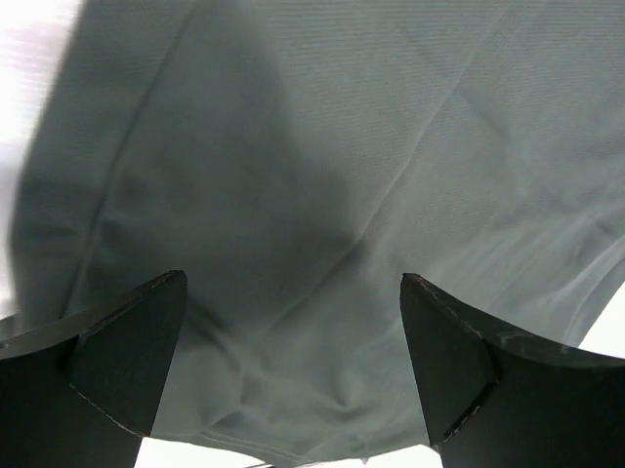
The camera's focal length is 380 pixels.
**Distance of the spot at [340, 402] from the lens? Give it in m. Just the number.**
0.271

**Distance of the spot at [334, 320] from the lens? Give it in m. Just the number.**
0.225

**Distance of the spot at [65, 328] from the lens? Give it in m. Just the number.**
0.089

**Distance of the spot at [174, 366] from the lens? Give it in m. Just the number.**
0.200

**Distance of the spot at [62, 122] from the lens? Give it in m. Just the number.**
0.123

**Distance of the spot at [403, 77] from the lens? Give it in m. Just the number.**
0.156

